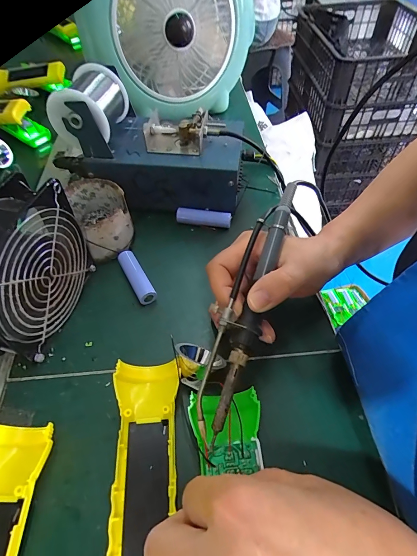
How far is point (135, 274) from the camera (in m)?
0.326
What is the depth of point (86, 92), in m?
0.316
